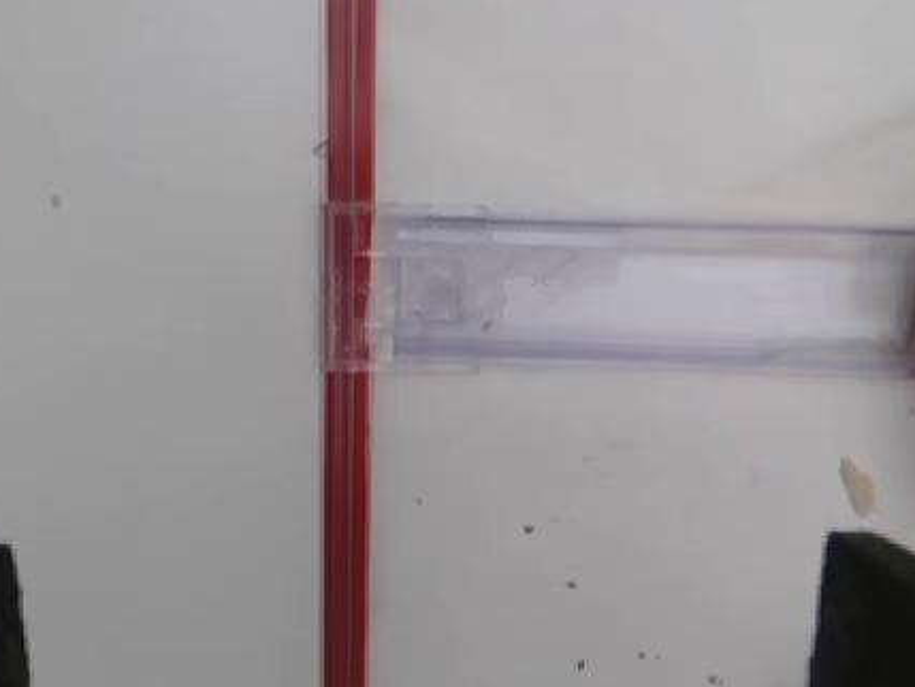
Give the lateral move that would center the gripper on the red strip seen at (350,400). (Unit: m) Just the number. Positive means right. -0.015
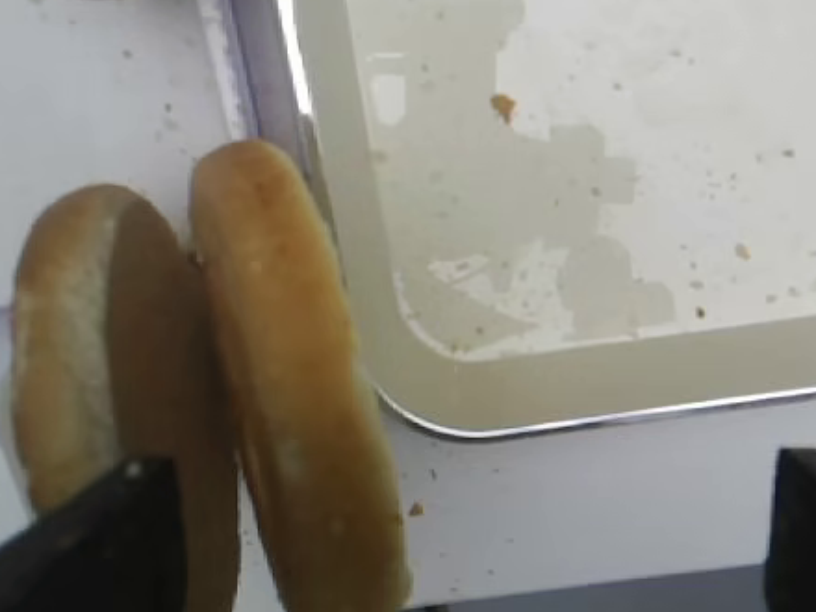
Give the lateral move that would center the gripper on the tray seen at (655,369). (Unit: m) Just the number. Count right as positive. 0.044
